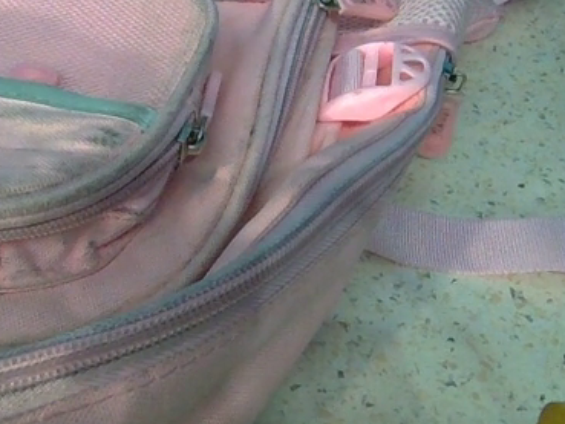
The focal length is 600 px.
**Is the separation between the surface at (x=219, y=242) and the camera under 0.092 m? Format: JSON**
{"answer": false}

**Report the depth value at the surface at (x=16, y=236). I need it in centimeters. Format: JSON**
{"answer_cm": 13.3}

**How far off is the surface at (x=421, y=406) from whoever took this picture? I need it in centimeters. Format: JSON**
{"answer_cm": 18.0}

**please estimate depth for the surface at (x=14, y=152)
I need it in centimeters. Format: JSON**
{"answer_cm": 13.6}

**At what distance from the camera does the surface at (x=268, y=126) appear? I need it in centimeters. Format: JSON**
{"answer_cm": 18.2}

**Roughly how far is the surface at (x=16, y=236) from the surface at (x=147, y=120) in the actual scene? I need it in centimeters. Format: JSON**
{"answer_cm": 4.5}

